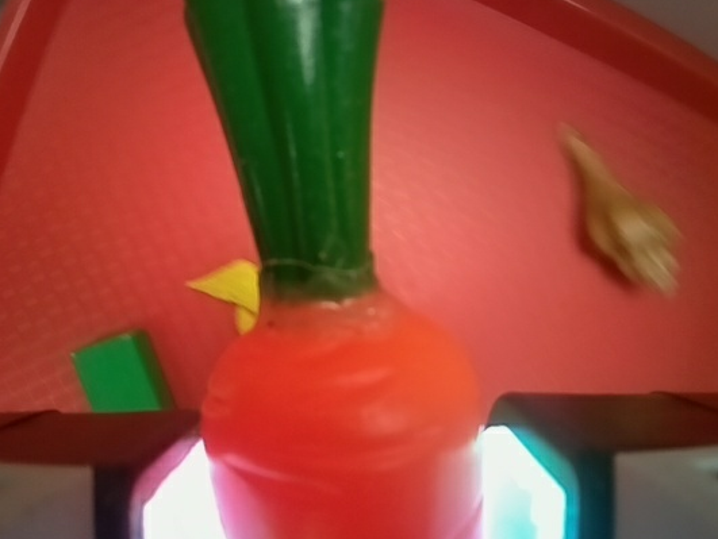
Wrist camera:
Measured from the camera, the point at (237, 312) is 0.188 m away.
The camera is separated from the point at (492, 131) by 0.201 m.
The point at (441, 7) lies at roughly 0.193 m from the camera.
